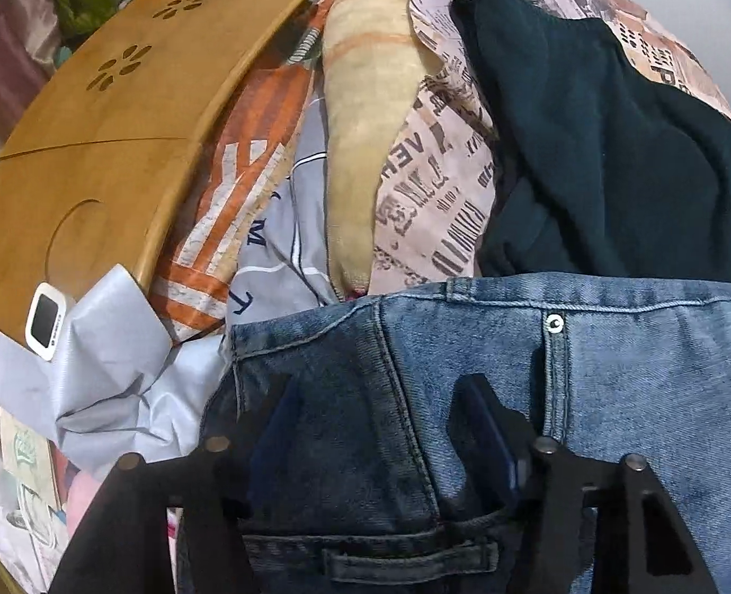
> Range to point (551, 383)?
Depth: 3.8 in.
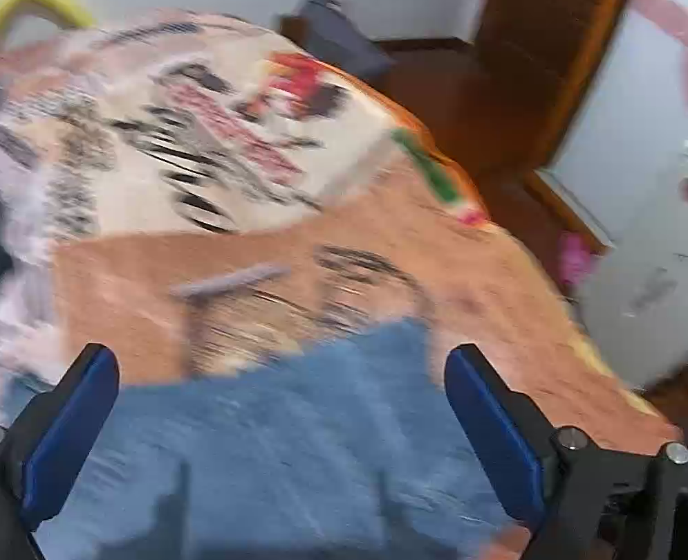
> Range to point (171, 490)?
Depth: 8.7 in.
